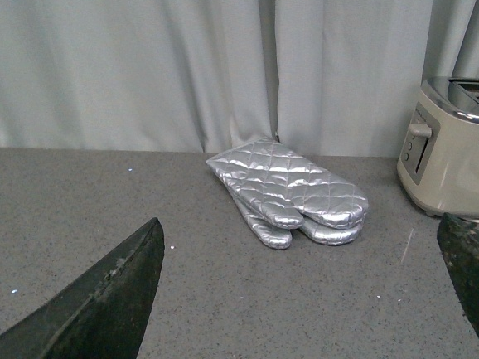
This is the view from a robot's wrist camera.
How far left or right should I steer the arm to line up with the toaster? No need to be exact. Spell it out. Right two hundred seventy-one millimetres
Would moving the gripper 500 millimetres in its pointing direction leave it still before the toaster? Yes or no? No
